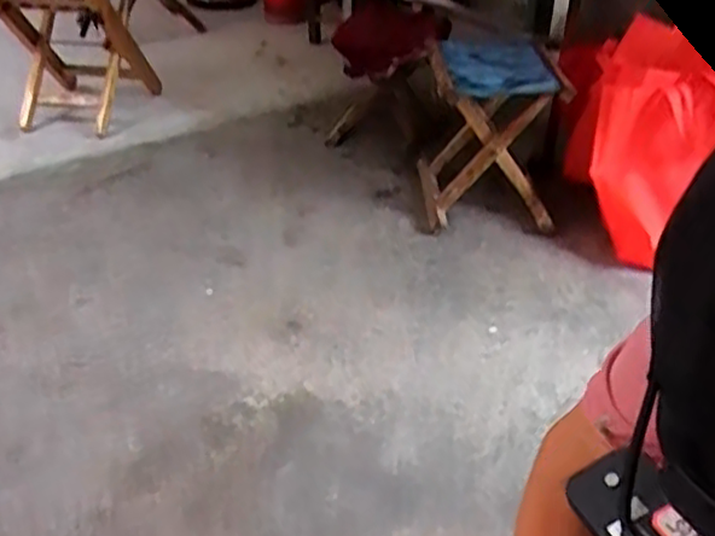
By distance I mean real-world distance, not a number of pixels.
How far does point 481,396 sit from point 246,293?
1.458ft

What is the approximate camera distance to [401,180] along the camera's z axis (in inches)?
67.83

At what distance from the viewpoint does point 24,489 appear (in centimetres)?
94.4

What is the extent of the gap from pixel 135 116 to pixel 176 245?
23.55 inches

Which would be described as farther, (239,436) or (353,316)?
(353,316)

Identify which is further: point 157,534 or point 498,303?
point 498,303

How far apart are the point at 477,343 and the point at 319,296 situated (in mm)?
285

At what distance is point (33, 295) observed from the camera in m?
1.299

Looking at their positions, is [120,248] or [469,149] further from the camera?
[469,149]

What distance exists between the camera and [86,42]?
1858mm

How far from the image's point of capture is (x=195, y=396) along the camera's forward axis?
1098 mm

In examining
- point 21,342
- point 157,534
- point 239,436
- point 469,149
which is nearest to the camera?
point 157,534

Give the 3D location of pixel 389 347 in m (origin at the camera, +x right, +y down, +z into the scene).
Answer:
(0.051, 0.126, 1.202)

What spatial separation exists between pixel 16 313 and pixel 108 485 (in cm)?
35.1

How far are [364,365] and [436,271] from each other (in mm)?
309

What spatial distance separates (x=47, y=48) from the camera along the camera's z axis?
1908 mm

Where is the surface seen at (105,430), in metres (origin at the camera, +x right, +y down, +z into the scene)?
(-0.347, 0.224, 1.040)

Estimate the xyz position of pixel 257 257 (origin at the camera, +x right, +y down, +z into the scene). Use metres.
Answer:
(-0.186, -0.019, 1.412)

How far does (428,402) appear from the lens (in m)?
1.102

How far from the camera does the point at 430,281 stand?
1377 millimetres

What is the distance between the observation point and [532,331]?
1263 mm

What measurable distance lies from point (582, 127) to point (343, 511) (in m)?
0.940

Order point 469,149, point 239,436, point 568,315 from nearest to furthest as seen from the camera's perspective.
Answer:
point 239,436
point 568,315
point 469,149
